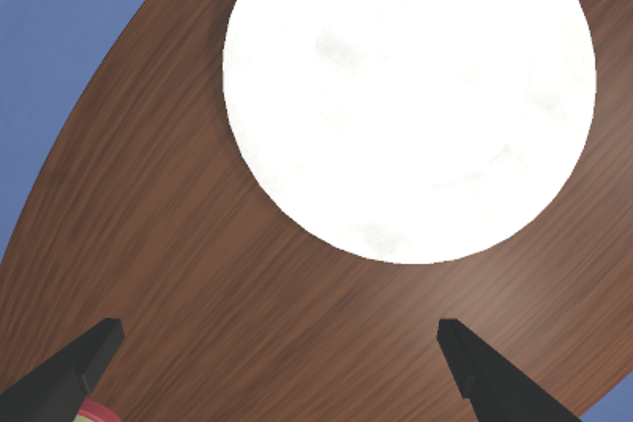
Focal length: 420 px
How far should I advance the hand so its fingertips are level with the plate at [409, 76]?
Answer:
roughly 17.9 centimeters
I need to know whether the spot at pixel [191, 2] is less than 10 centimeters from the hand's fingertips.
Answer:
nope
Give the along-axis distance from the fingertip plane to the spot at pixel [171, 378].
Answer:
roughly 18.6 centimeters
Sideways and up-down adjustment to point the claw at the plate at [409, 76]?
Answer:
right by 7.5 centimeters and up by 7.0 centimeters
